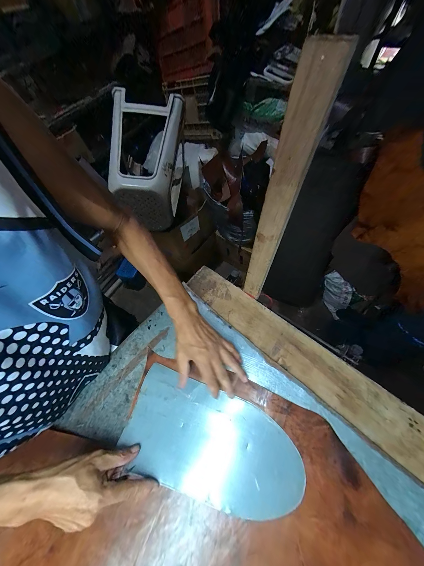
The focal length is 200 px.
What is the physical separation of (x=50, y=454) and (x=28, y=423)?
0.115 metres

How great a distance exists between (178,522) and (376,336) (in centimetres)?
132.0

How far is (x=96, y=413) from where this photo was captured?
1.209ft

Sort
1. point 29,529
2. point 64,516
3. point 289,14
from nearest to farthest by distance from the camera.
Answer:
point 64,516
point 29,529
point 289,14

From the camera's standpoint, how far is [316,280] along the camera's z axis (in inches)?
50.17

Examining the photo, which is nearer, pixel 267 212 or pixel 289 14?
pixel 267 212

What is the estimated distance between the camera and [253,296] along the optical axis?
45.8cm

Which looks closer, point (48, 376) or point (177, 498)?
point (48, 376)

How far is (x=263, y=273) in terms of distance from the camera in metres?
0.372

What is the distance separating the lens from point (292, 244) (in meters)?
1.246

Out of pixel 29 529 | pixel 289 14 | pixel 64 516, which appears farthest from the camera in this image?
pixel 289 14

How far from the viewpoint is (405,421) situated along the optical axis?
0.337 metres

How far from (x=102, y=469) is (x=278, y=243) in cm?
42.9

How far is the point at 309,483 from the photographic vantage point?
306 mm

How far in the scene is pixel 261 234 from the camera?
12.03 inches

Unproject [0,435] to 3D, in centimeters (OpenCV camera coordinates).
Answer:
(-26.3, 18.9, 24.3)

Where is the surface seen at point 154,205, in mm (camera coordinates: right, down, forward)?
(-283, -380, 955)

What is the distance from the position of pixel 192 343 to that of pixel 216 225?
1097 mm

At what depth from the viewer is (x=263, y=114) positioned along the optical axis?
1010 mm

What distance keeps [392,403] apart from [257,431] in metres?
0.249

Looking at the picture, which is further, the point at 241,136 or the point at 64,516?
the point at 241,136

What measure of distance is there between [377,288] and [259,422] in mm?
1044

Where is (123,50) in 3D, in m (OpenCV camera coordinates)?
(-0.529, -1.383, 1.161)
